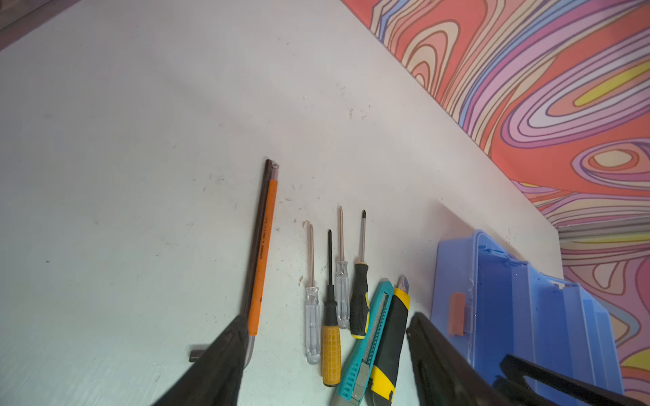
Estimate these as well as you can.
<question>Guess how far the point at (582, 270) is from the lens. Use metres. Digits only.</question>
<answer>0.698</answer>
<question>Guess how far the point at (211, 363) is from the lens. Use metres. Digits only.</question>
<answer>0.067</answer>
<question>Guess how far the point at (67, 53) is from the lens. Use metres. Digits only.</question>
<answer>0.214</answer>
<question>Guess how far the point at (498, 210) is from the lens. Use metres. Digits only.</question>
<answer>0.568</answer>
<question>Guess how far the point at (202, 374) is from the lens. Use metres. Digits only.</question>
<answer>0.064</answer>
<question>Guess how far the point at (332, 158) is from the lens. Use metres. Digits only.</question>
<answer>0.342</answer>
